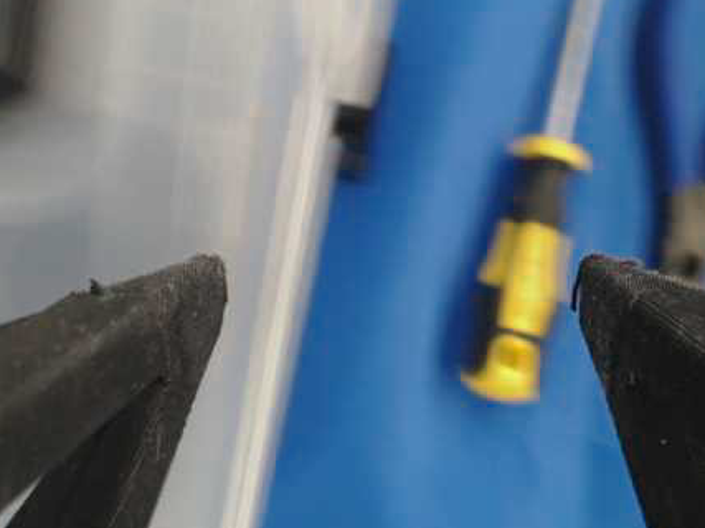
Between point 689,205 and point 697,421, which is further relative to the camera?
point 689,205

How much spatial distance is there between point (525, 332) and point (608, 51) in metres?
0.111

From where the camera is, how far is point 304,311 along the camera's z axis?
34.7 centimetres

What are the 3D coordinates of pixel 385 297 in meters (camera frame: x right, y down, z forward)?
(0.011, 0.011, 0.351)

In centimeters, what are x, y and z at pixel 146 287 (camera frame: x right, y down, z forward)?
(-2.8, 0.3, 14.2)

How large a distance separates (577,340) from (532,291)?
0.091ft

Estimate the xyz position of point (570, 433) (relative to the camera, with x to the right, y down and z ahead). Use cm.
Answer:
(7.4, 5.7, 35.4)

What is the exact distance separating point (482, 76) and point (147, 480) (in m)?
0.256

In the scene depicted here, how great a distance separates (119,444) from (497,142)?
24.7cm

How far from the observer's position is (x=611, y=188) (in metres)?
0.371

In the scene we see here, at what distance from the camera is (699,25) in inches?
15.05

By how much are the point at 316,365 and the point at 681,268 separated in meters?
0.131

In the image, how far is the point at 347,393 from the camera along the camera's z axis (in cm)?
34.6

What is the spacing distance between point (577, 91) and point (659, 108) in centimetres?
3.2

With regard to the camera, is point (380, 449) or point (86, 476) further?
point (380, 449)

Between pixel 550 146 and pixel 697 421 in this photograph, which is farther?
pixel 550 146

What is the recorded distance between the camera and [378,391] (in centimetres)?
34.7

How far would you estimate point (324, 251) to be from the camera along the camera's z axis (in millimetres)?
350

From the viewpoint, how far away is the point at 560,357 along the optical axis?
355 mm

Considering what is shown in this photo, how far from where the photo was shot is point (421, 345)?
13.81 inches

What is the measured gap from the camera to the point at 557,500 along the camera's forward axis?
351 millimetres
